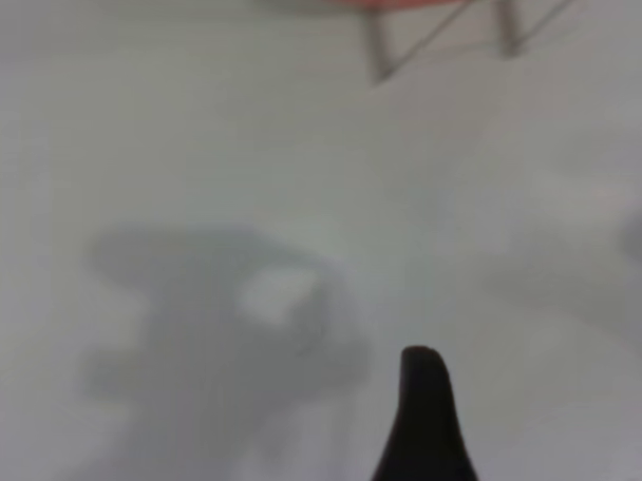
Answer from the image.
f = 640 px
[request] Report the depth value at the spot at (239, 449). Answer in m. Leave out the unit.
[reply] 0.373
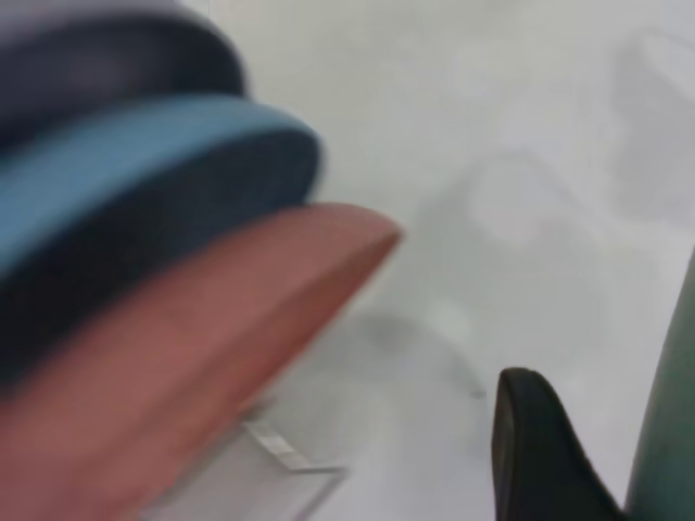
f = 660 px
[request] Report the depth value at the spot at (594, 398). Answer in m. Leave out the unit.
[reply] 0.410
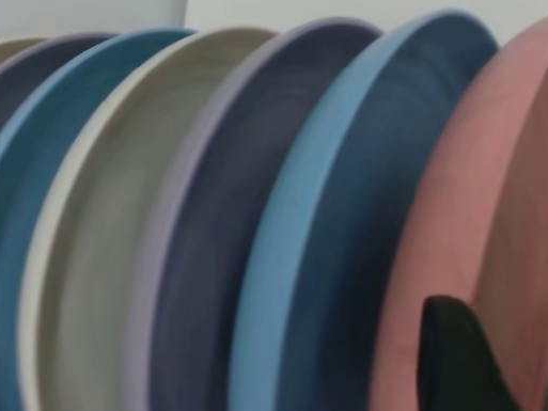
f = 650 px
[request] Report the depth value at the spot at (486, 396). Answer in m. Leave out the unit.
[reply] 0.092
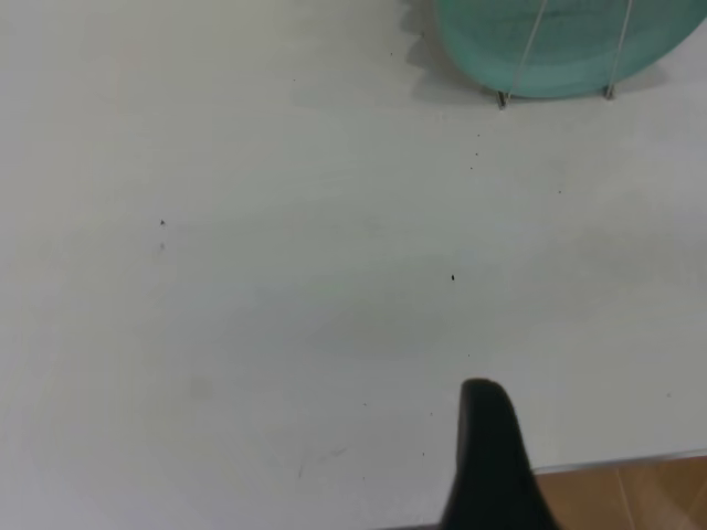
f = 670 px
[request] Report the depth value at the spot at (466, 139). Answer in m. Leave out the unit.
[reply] 0.520
